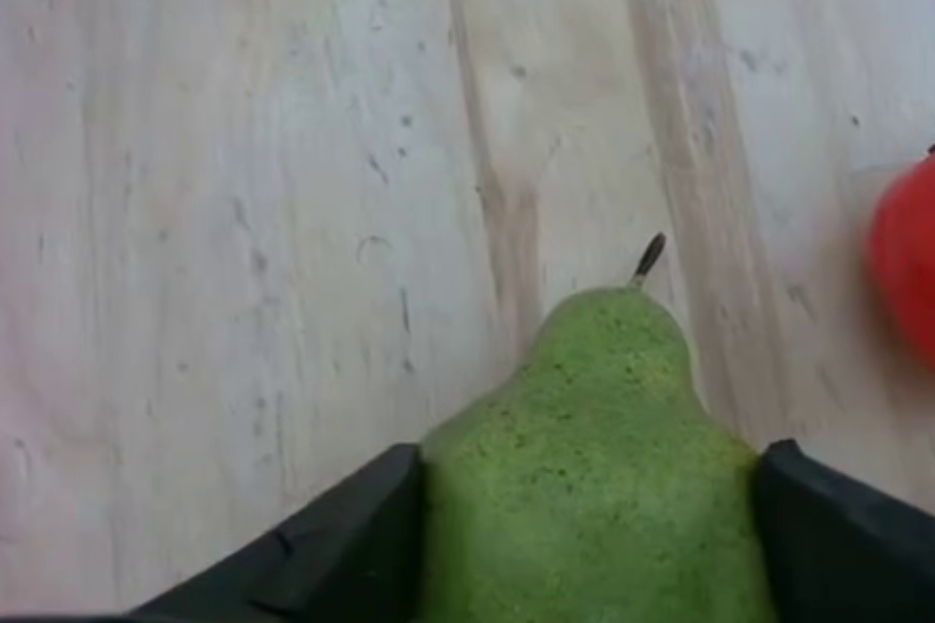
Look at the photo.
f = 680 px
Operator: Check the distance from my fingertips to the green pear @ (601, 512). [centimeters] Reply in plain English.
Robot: I'd put it at 2.0 cm.
